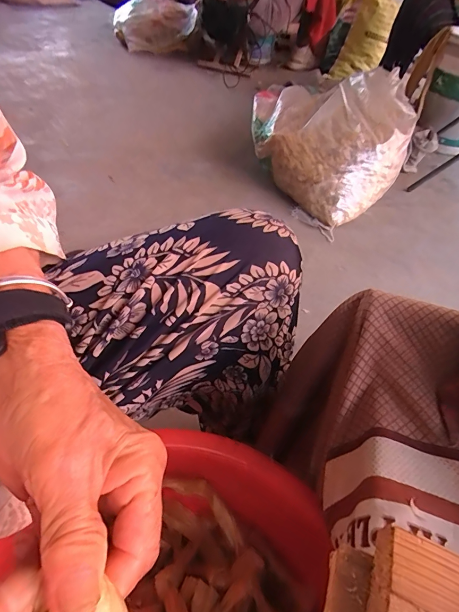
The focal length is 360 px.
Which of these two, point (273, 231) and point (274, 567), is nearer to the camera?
point (273, 231)

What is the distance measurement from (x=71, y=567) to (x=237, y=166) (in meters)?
1.141

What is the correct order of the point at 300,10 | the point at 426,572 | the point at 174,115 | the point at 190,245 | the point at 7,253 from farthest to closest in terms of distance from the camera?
the point at 300,10 → the point at 174,115 → the point at 190,245 → the point at 7,253 → the point at 426,572

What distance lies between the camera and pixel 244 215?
300 mm

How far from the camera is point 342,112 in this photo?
112.7 centimetres

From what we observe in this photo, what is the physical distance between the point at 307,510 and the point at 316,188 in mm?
897

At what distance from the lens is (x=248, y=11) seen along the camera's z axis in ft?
5.800

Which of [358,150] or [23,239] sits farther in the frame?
[358,150]

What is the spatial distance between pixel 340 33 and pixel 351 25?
9.5 cm

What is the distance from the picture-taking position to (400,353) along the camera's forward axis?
0.248 m

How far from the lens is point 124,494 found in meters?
0.160

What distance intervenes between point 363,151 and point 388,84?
0.297 m

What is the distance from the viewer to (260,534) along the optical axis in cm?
33.9

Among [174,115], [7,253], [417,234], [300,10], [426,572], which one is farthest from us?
[300,10]

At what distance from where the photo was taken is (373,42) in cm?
198.4

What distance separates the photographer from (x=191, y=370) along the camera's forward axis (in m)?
0.310

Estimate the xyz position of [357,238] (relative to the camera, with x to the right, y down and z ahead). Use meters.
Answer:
(0.358, -0.189, 1.017)

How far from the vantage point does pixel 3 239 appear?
8.69 inches

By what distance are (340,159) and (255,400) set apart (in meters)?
0.868

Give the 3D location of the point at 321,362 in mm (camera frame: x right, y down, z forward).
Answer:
(83, 51, 329)

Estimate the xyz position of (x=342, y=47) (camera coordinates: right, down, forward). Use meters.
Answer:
(0.657, -1.505, 2.123)

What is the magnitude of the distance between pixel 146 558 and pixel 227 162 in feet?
3.869

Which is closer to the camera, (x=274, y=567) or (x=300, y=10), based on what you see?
(x=274, y=567)
